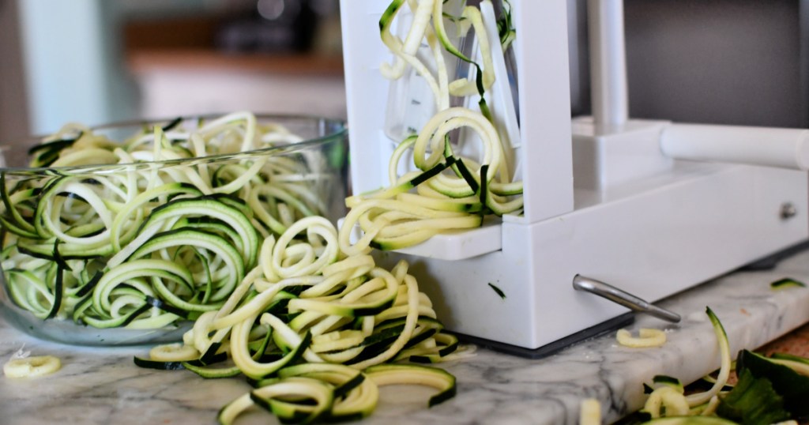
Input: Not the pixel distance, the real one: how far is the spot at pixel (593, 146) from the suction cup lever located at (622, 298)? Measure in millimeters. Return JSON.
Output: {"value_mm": 83}
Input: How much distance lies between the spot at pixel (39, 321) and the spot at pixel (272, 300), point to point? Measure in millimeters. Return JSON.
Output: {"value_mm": 128}
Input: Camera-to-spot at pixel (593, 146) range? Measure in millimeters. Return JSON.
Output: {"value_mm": 646}
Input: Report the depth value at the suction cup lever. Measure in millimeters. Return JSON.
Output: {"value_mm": 600}
